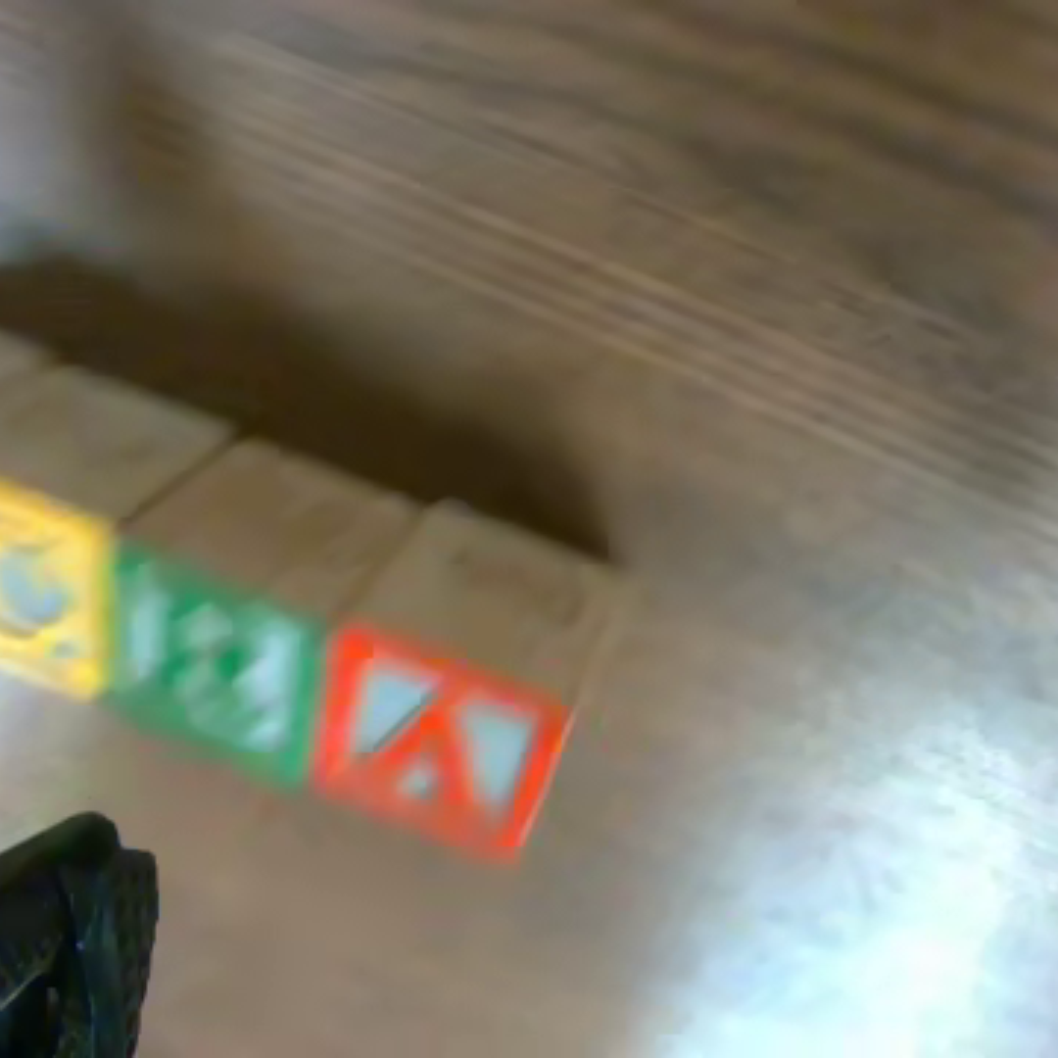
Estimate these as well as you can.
Do you know how wide the cube at (480, 621) is, in cm? Digits only.
2.9
How long would the cube at (480, 621) be if I held it up to a ruler, in cm? Digits only.
4.2
Now find how far the cube at (480, 621) is from the red-printed block at (442, 739). Answer in cm. Digits only.
1.5
